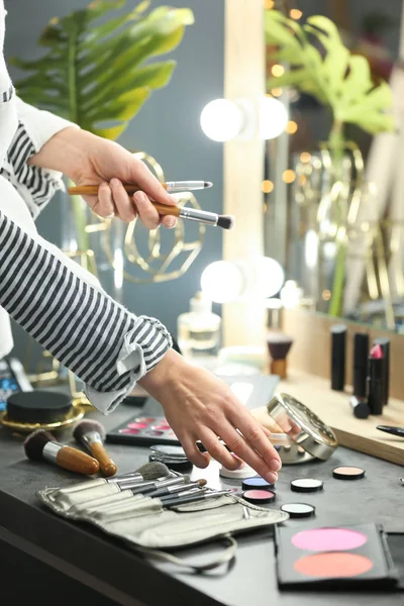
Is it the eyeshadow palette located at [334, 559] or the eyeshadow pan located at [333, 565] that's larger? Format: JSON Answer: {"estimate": "eyeshadow palette"}
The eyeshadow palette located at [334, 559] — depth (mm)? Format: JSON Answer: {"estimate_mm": 1152}
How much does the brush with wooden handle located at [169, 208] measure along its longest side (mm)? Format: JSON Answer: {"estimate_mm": 162}
